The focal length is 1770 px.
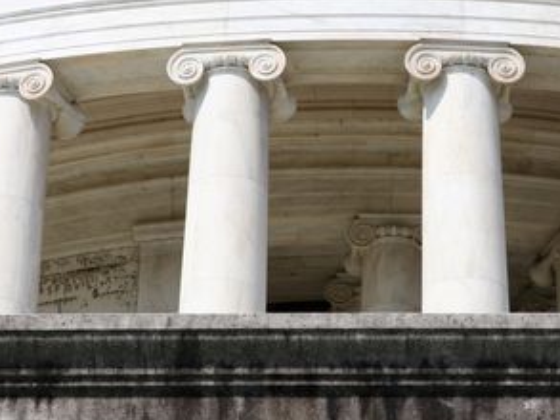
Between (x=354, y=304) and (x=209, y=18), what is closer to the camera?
(x=209, y=18)

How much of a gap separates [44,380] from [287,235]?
43268mm

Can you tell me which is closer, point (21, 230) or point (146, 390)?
point (146, 390)

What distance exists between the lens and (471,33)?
1700 inches

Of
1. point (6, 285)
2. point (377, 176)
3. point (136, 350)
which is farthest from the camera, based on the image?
point (377, 176)

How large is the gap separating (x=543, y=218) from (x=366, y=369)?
141 feet

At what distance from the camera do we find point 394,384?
407 inches

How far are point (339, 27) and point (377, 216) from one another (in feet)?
31.5

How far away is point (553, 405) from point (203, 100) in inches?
1289

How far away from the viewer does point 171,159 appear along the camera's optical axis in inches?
2044

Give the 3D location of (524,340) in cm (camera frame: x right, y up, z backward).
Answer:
(142, -76, -1025)

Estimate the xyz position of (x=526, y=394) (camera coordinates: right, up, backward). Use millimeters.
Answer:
(1435, -1075, -10297)

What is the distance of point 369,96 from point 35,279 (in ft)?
38.9

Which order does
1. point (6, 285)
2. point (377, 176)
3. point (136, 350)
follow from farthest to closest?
point (377, 176)
point (6, 285)
point (136, 350)

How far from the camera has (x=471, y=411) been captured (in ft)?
33.7

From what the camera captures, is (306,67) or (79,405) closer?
(79,405)

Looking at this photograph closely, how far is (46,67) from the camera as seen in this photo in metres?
44.2

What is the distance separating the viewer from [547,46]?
142 ft

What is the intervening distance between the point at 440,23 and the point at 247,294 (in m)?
9.11

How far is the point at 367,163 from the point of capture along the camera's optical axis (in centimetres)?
5179

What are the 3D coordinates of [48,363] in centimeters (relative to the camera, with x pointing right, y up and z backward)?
(-135, -90, -1047)

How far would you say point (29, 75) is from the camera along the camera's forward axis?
44.2m

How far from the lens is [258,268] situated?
39.7 meters
